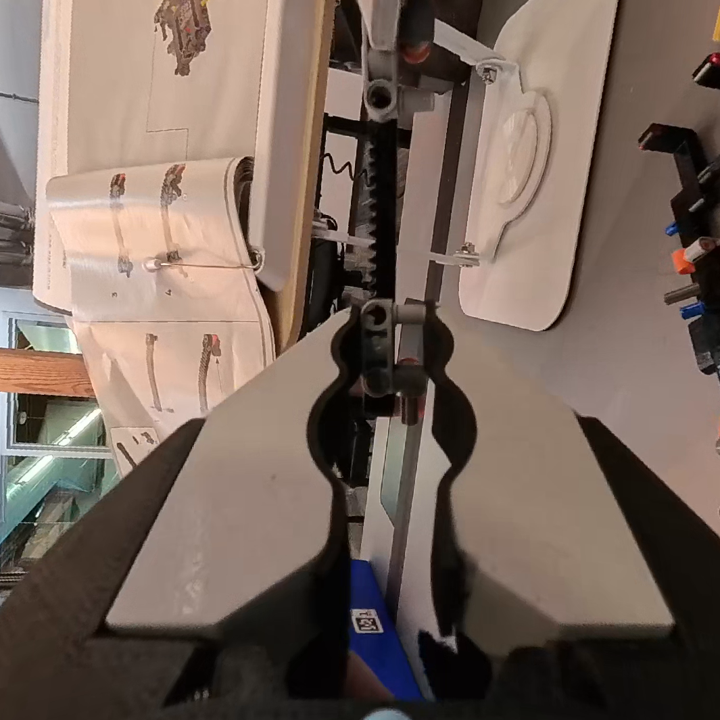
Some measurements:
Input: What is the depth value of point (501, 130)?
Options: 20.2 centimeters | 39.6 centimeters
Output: 39.6 centimeters
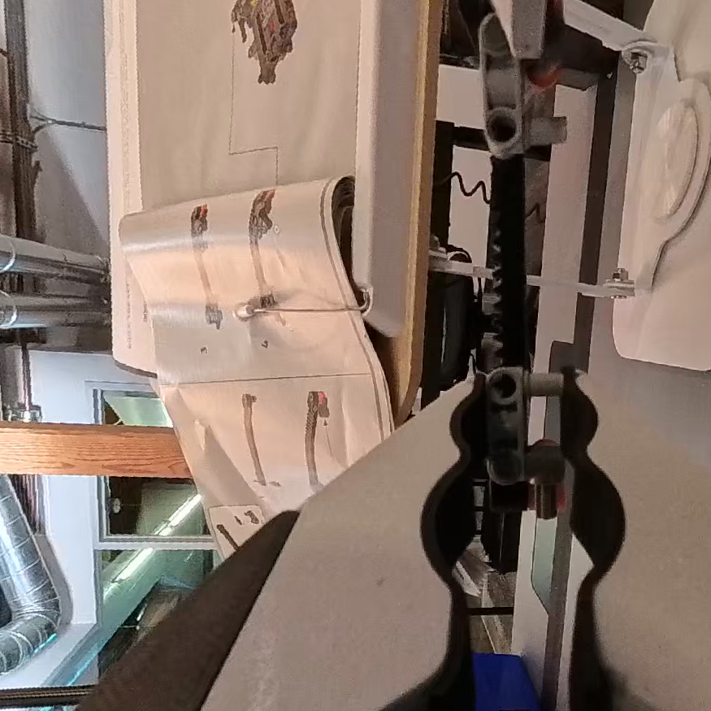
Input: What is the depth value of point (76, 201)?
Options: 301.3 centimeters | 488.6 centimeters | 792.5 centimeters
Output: 488.6 centimeters
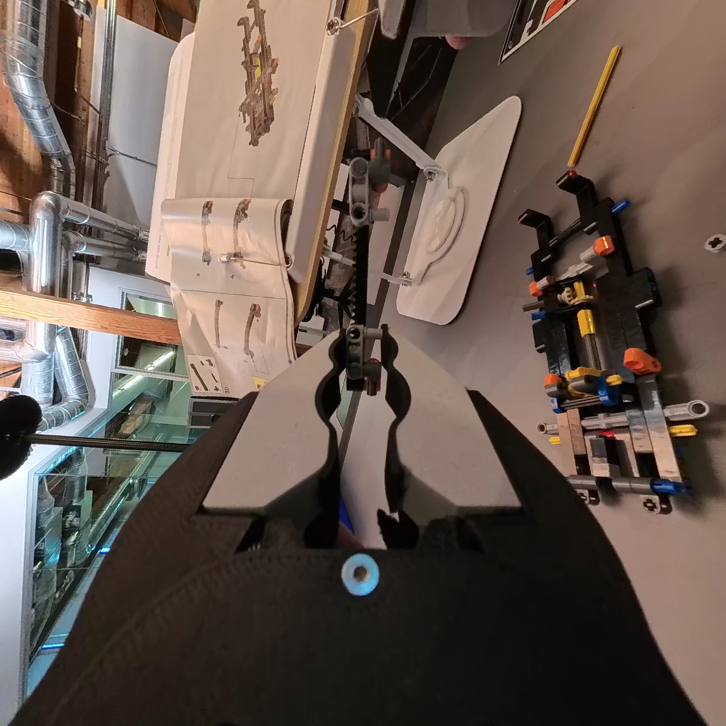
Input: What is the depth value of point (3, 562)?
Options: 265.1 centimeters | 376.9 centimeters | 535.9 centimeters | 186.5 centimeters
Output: 265.1 centimeters
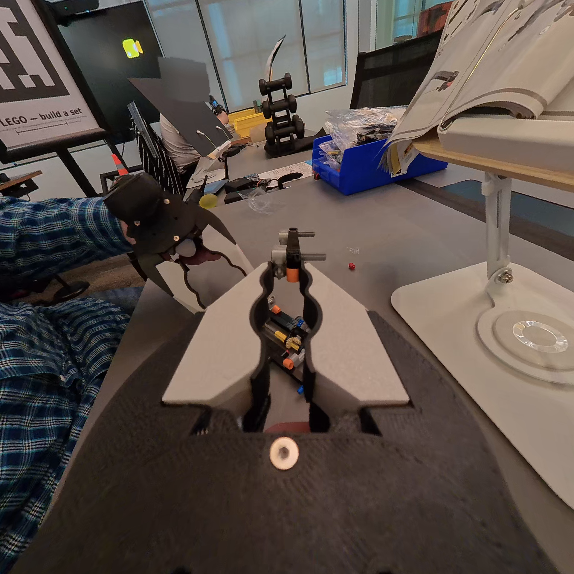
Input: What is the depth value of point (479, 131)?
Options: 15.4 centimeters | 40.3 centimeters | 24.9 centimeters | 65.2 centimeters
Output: 15.4 centimeters
